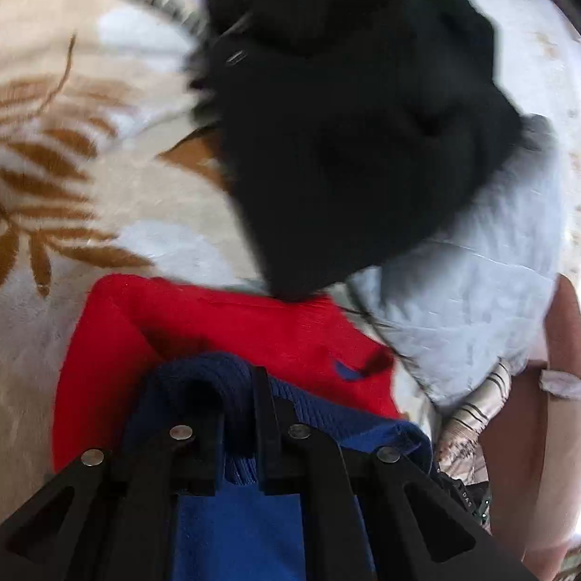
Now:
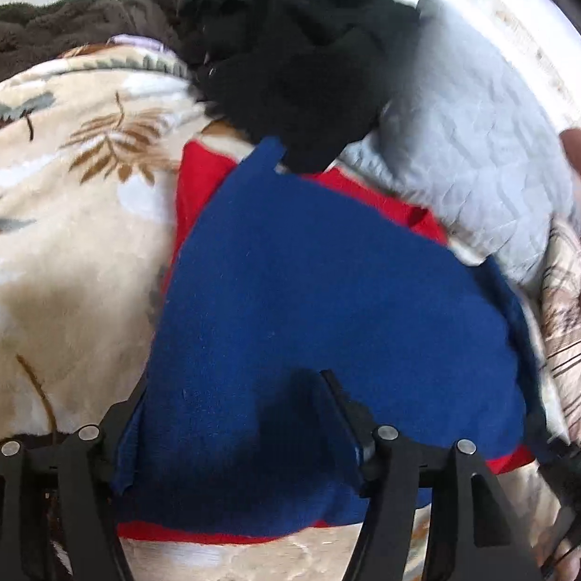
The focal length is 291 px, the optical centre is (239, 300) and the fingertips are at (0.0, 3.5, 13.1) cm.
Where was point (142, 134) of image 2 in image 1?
[61, 153]
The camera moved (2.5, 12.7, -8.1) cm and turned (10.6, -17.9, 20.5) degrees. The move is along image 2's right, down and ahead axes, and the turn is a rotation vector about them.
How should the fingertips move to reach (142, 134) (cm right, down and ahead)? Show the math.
Same point in image 1: (61, 153)
Lens distortion: too large to triangulate
Depth ≈ 21.9 cm
Right of the camera ≈ -8.7 cm
Down from the camera ≈ -14.9 cm
From the fingertips = (right, down, depth) − fingertips = (-8.7, -14.9, 21.9) − (0.0, 3.5, 13.1) = (-8.7, -18.4, 8.8) cm
Would the fingertips close on that exact spot? no
